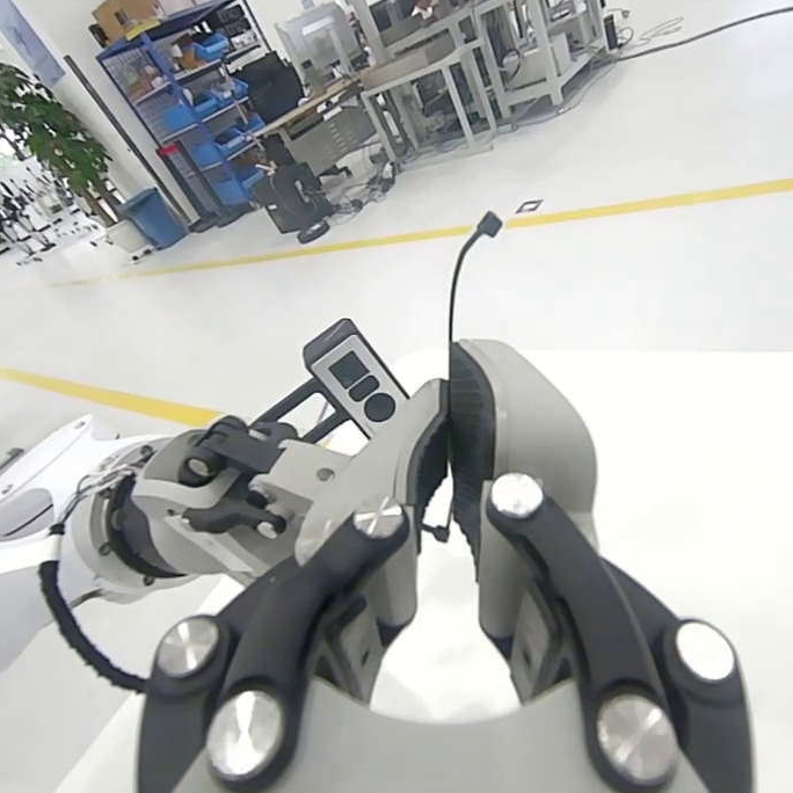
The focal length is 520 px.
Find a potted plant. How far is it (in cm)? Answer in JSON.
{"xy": [27, 110], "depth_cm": 440.1}
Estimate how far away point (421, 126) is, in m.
4.156
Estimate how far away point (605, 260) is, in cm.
207.2
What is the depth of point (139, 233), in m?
5.201
